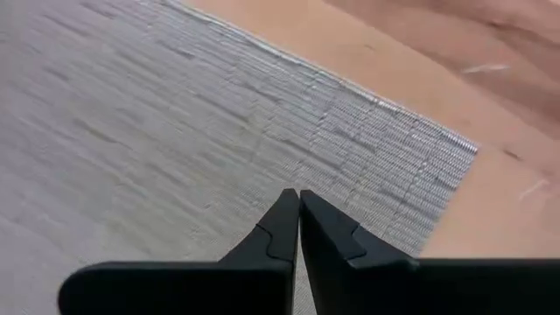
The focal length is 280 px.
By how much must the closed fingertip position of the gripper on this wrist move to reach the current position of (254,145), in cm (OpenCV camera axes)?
(-2.4, -2.5, 4.7)

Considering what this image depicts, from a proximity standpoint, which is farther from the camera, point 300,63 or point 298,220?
point 300,63

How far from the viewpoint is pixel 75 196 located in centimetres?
17.5

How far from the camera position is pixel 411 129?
0.142 meters

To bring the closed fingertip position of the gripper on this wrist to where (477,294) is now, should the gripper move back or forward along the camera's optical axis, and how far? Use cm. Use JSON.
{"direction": "back", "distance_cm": 7.4}

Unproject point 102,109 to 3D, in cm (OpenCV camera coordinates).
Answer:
(-10.6, -2.9, 17.0)

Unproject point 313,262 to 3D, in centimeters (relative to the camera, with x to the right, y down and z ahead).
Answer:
(1.0, 3.0, 8.3)

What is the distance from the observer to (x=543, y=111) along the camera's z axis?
5.22 inches

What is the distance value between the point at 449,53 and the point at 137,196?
0.185 metres

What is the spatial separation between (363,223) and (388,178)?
0.027 m

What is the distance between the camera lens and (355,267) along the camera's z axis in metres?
0.055

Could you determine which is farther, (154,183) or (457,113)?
(154,183)

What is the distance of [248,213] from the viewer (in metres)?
0.158

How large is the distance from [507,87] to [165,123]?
177 mm

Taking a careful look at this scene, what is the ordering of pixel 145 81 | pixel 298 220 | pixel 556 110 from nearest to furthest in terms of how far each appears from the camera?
pixel 298 220 → pixel 556 110 → pixel 145 81

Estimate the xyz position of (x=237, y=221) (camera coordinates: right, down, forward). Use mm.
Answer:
(-23, 35, 159)

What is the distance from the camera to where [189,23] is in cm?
15.9

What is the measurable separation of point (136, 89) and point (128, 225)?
0.265 ft

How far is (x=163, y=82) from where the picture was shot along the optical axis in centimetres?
16.3

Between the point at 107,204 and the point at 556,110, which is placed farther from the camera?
the point at 107,204

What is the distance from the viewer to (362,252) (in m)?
0.061

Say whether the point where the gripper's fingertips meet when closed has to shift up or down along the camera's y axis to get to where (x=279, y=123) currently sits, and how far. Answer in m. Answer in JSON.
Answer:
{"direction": "up", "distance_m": 0.037}

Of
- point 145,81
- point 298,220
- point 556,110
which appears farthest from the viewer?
point 145,81

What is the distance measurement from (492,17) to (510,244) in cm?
11.0

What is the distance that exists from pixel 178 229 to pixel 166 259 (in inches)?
0.78

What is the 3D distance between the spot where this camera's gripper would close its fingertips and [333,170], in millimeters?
46

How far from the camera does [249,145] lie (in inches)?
6.15
